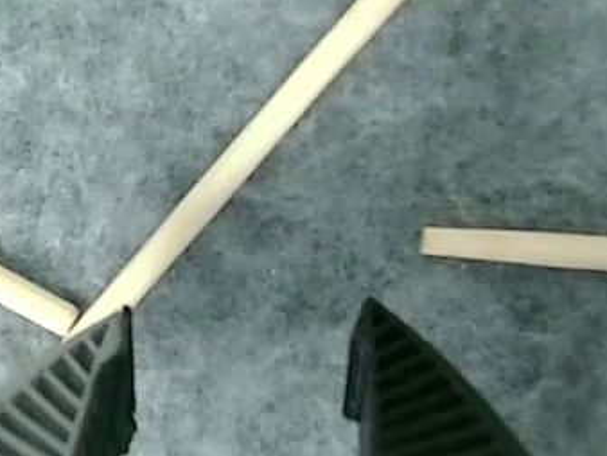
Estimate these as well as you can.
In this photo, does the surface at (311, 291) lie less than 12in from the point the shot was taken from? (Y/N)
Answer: Y
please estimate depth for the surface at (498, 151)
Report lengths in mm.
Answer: The surface at (498, 151) sits about 140mm away.
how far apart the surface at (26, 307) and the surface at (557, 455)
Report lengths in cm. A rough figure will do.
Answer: They're about 10cm apart.
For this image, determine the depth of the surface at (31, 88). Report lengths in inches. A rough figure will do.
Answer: Estimated at 5in.
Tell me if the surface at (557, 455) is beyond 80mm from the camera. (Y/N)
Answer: Y
